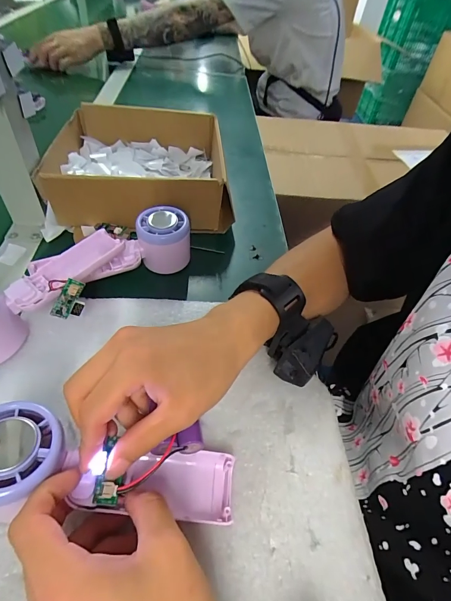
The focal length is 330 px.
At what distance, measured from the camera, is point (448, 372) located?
20.0cm

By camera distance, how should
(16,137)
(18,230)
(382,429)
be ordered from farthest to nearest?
(18,230) → (16,137) → (382,429)

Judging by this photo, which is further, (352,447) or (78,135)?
(78,135)

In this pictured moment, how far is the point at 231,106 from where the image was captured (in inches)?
31.81

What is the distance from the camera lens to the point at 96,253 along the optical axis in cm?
32.8

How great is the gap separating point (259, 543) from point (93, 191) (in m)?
0.362

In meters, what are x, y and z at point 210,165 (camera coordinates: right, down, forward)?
(-0.022, -0.200, 0.493)

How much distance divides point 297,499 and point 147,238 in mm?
265

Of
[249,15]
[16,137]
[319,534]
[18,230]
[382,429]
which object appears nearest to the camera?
[319,534]

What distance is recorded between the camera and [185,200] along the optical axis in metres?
0.388

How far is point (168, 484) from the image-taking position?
0.227 meters

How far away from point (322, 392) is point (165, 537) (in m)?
0.170

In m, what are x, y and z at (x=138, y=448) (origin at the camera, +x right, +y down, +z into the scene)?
(-0.054, 0.091, 0.204)

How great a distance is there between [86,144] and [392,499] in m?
0.551

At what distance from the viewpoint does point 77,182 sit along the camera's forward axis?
14.24 inches

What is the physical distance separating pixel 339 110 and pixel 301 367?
4.625 ft

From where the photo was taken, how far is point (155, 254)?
0.353 meters

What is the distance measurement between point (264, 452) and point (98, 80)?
38.32 inches

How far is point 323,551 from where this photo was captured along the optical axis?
214mm

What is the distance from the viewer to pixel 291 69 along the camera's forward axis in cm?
106.0

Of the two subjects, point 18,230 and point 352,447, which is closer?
point 352,447

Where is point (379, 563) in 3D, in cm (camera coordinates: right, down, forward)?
(9.8, 16.8, 21.3)

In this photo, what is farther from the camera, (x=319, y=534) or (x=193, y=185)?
(x=193, y=185)
